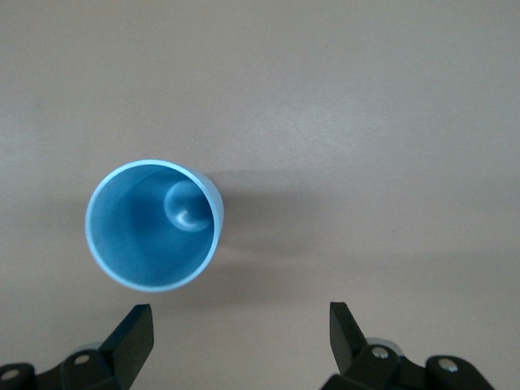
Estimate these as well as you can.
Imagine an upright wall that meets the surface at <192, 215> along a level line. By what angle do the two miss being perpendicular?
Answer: 1°.
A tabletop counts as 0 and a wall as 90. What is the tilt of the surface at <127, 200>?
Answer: 87°.
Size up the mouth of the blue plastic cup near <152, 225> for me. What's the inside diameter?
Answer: 3 inches.
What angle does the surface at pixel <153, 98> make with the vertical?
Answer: 90°.
